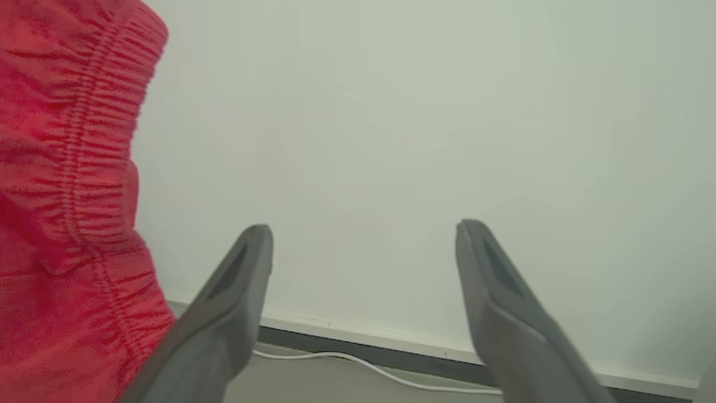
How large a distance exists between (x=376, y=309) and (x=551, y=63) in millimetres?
463

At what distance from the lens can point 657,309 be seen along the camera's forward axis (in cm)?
58.8

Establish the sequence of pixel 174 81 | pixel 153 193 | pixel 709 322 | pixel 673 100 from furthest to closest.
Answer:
pixel 153 193
pixel 174 81
pixel 709 322
pixel 673 100

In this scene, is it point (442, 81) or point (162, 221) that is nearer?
point (442, 81)

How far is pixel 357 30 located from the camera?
56.5 centimetres

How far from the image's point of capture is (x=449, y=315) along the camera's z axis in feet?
2.347

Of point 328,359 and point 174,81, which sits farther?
point 328,359

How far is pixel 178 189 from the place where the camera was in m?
0.803

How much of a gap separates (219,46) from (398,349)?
55.5 centimetres

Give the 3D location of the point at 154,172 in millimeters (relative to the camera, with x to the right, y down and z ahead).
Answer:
(-359, -52, 802)

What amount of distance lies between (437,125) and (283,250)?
35.0cm

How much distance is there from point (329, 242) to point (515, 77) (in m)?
0.376

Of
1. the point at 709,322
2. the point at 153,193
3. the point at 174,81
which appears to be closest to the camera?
the point at 709,322

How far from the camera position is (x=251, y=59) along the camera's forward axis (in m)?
0.639

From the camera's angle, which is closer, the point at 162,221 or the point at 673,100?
the point at 673,100

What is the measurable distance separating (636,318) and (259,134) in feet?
1.932

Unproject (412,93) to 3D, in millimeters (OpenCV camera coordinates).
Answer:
(69, -137, 576)

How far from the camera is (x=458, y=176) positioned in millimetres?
604

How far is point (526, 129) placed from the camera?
0.546 m

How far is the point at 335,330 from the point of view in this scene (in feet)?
2.675

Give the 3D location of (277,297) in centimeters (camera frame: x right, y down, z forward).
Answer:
(-14.8, 17.5, 83.8)

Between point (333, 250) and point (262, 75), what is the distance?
0.292 metres

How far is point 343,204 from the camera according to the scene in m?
0.692
